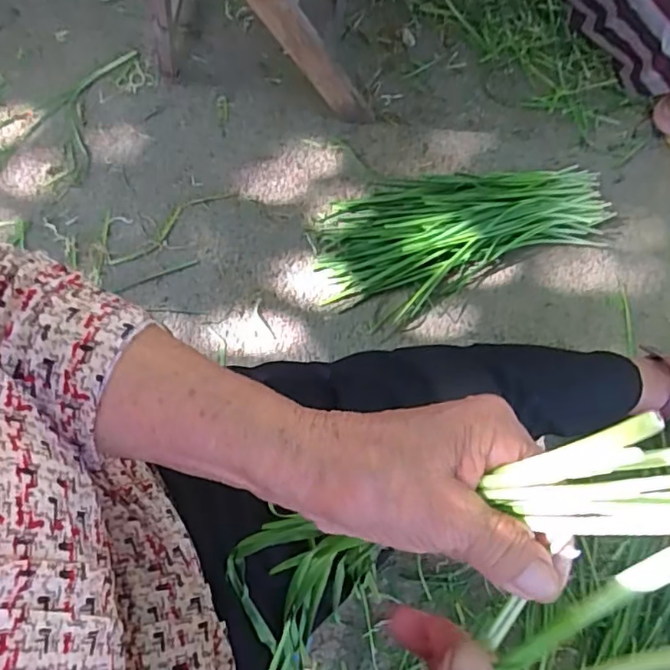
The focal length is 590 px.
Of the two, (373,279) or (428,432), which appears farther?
(373,279)

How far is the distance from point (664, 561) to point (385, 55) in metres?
0.99

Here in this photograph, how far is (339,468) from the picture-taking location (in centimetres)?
21.9

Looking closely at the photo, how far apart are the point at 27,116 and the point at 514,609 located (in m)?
1.03

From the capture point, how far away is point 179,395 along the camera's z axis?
24.2 cm

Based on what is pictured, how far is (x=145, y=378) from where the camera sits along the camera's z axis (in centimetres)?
24.5

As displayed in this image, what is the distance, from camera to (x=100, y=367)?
245 mm

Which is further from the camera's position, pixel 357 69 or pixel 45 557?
pixel 357 69

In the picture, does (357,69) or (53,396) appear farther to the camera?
(357,69)

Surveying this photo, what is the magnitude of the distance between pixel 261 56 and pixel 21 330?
3.011 feet

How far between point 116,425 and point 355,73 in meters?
0.90

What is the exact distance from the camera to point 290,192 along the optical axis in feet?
3.07

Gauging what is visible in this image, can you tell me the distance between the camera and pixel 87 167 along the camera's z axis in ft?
3.09

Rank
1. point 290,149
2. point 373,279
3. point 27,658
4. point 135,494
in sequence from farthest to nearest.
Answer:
point 290,149 > point 373,279 > point 135,494 > point 27,658

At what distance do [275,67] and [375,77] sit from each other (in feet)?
0.54

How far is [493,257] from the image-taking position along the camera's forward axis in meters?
0.89

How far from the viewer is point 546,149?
3.181 feet

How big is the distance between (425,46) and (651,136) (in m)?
0.39

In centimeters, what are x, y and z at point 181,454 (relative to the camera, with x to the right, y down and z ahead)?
(-6.7, 5.2, 25.2)

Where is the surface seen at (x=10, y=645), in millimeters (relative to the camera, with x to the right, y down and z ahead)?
(-112, 107, 195)

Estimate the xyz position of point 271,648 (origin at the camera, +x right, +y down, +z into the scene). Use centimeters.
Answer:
(-3.9, 19.5, 35.3)

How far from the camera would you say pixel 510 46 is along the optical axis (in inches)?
40.73

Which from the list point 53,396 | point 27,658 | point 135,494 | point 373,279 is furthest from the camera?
point 373,279
